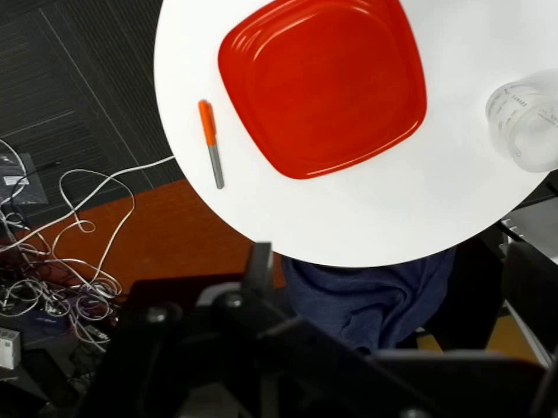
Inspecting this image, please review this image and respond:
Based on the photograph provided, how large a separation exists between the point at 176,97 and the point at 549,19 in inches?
19.87

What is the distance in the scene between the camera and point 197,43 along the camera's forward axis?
563mm

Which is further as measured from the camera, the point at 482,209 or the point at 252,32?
the point at 482,209

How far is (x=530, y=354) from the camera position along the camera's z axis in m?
1.53

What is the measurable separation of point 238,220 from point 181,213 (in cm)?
87.8

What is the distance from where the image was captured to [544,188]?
1.62 m

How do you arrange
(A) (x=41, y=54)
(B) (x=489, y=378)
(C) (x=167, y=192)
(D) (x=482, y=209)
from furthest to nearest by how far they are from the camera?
(C) (x=167, y=192), (A) (x=41, y=54), (D) (x=482, y=209), (B) (x=489, y=378)

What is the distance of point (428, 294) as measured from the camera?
0.98m

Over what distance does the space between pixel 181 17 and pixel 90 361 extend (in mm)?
1921

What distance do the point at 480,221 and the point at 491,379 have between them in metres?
0.71

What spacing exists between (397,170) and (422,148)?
2.04 inches

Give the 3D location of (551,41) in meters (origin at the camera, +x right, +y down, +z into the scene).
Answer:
(0.363, -0.224, 0.553)

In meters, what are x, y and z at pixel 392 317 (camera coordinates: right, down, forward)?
(0.254, 0.245, 0.952)

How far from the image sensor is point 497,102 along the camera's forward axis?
57.5cm

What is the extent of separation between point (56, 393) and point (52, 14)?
1.79 metres

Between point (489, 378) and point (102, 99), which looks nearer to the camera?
point (489, 378)

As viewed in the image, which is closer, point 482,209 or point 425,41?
point 425,41

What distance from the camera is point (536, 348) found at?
135.1 centimetres

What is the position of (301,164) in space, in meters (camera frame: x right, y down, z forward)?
(0.034, -0.067, 0.647)

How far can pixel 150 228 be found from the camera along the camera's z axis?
1.60m

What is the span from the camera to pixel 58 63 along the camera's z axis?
127.1 cm

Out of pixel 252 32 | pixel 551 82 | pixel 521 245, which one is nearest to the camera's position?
pixel 521 245

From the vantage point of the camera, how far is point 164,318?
4.23 inches
